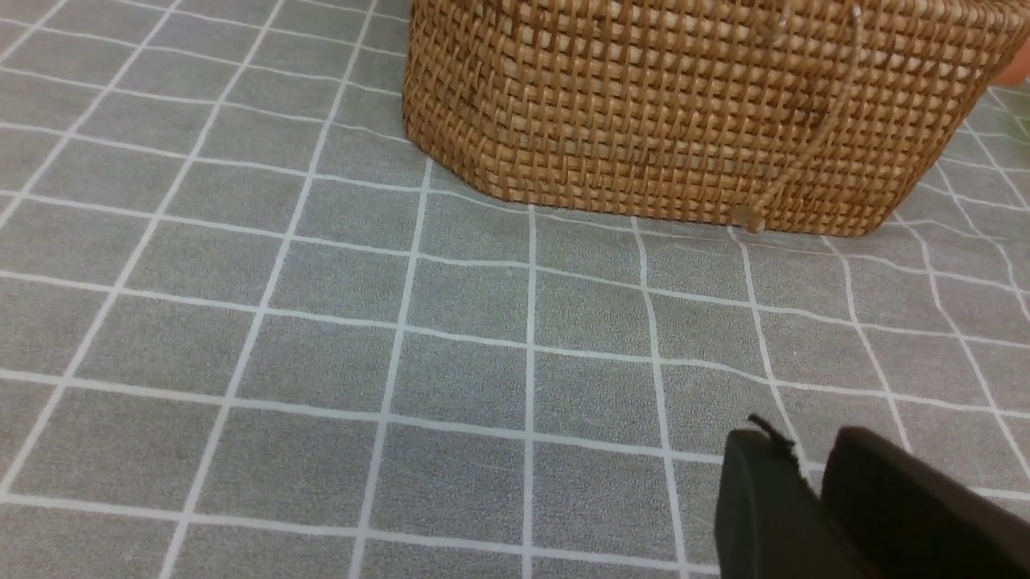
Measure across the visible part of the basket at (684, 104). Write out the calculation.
True size ≈ 25.1 cm
Edge pixels: (402, 118), (965, 118)
Size in pixels = 965 − 402 = 563 px
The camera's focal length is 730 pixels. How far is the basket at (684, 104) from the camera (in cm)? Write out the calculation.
Distance from the camera = focal length × true size / size in pixels = 730 × 25.1 / 563 = 32.5 cm
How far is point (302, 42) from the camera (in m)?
0.395
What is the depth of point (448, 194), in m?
0.328
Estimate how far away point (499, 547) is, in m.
0.218
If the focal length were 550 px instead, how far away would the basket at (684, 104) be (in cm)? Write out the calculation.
Distance from the camera = focal length × true size / size in pixels = 550 × 25.1 / 563 = 24.5 cm
